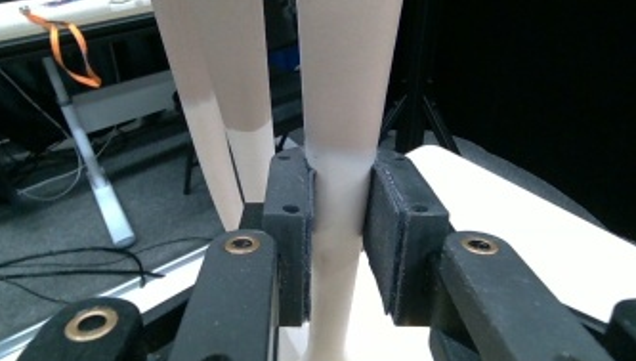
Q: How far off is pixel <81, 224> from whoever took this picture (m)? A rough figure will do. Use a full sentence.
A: The camera sees pixel <81, 224> at a depth of 1.47m.
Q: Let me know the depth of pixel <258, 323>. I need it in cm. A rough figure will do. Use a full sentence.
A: Pixel <258, 323> appears at a camera distance of 6cm.
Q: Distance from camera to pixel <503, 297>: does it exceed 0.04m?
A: Yes.
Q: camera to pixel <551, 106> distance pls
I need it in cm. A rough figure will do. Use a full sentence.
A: Seen from the camera, pixel <551, 106> lies at a depth of 129cm.
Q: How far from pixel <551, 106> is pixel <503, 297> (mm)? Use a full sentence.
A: The 3D distance between pixel <503, 297> and pixel <551, 106> comes to 1435mm.
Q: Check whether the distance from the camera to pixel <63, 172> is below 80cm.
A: No.
